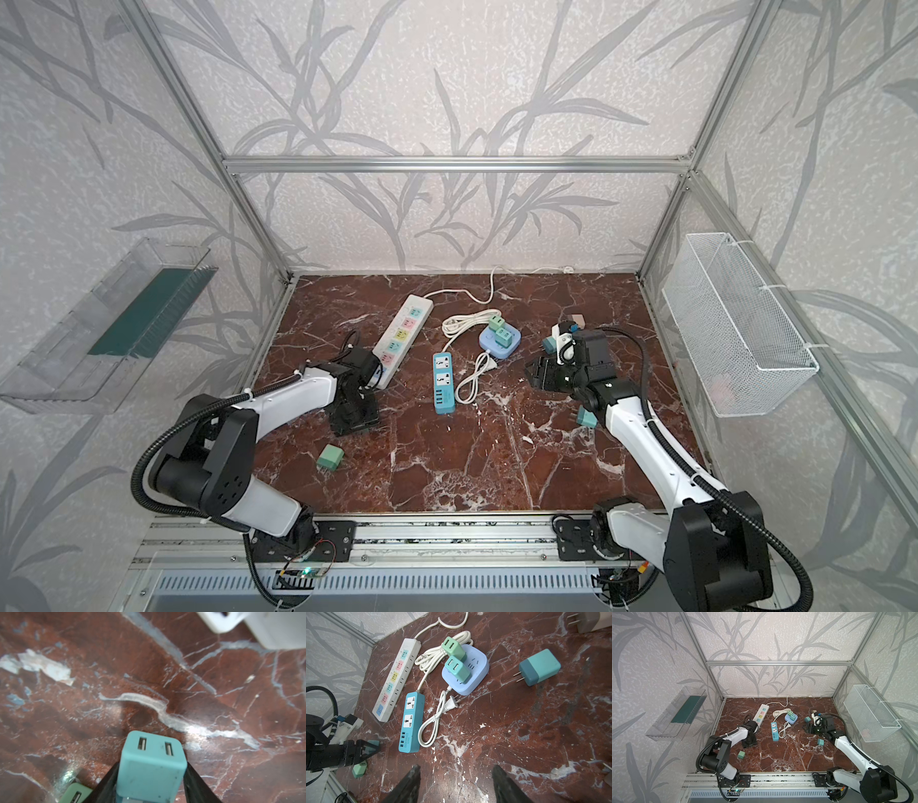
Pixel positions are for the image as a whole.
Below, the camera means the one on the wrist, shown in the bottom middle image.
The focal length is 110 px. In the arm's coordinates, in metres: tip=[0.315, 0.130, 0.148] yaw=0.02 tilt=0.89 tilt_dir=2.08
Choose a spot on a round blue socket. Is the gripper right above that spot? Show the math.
Round blue socket: at (477, 678)
Going straight down, the gripper lands at: (489, 754)
Offset right in the picture ~ -0.006 m
Offset up in the picture ~ 0.147 m
Picture right, in the arm's axes = (cos(yaw), sin(yaw)) = (cos(0.02), sin(0.02)) = (1.000, 0.020)
Picture up, in the arm's axes = (-sin(yaw), cos(yaw)) = (-0.020, 1.000)
Move = offset right * picture right + offset up * picture up = -0.006 * (1.000, 0.020) + 0.147 * (-0.020, 1.000) = (-0.009, 0.147) m
Goal = tip + move = (0.315, 0.130) + (-0.009, 0.147) = (0.306, 0.277) m
Distance to move = sqrt((-0.009)**2 + 0.147**2) = 0.147 m
Lined up (within 0.02 m)? 0.147 >= 0.02, so no
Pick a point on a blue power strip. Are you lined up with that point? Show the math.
Blue power strip: at (411, 721)
Going straight down, the gripper lands at: (489, 754)
Offset right in the picture ~ -0.197 m
Offset up in the picture ~ 0.076 m
Picture right, in the arm's axes = (cos(yaw), sin(yaw)) = (cos(0.02), sin(0.02)) = (1.000, 0.020)
Picture up, in the arm's axes = (-sin(yaw), cos(yaw)) = (-0.020, 1.000)
Move = offset right * picture right + offset up * picture up = -0.197 * (1.000, 0.020) + 0.076 * (-0.020, 1.000) = (-0.199, 0.072) m
Goal = tip + move = (0.315, 0.130) + (-0.199, 0.072) = (0.116, 0.202) m
Distance to move = sqrt((-0.199)**2 + 0.072**2) = 0.212 m
Lined up (within 0.02 m)? 0.212 >= 0.02, so no
